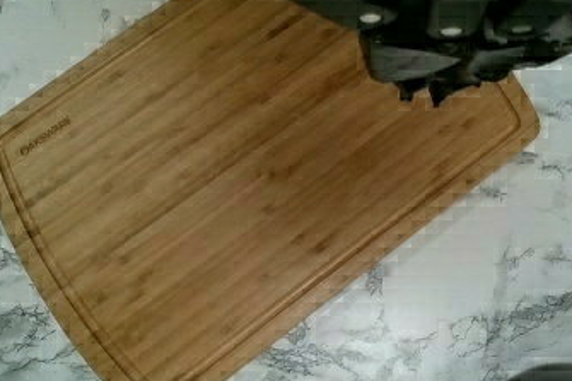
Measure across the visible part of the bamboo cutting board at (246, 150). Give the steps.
Actual size ≈ 29.4 cm
Endpoints: (145, 19), (349, 282)
Size in pixels = √((349 - 145)² + (282 - 19)²) = 333 px
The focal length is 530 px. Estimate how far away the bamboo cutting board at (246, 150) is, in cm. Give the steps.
Distance from the camera = focal length · actual size / size in pixels = 530 · 29.4 / 333 = 46.8 cm
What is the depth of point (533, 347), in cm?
40.8
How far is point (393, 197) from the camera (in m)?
0.428
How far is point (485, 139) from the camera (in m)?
0.436
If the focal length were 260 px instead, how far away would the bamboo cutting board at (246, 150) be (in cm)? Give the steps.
Distance from the camera = focal length · actual size / size in pixels = 260 · 29.4 / 333 = 23.0 cm
